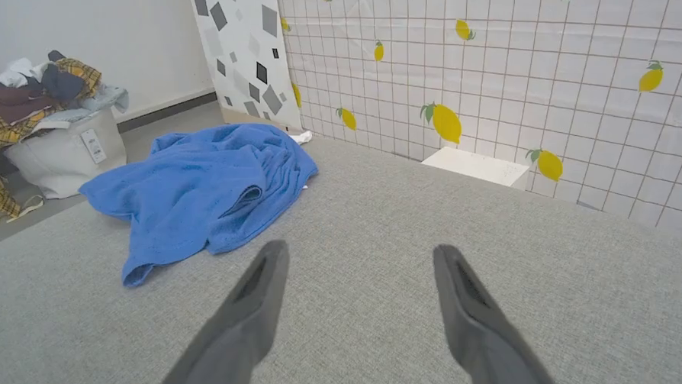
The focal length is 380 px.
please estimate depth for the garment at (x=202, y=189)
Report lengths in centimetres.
35cm
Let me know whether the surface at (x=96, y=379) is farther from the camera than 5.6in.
Yes
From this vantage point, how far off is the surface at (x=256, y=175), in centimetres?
34cm
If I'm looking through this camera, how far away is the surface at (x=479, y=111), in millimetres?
883mm
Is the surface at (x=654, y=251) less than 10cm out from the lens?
No
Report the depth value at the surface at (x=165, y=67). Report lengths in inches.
76in
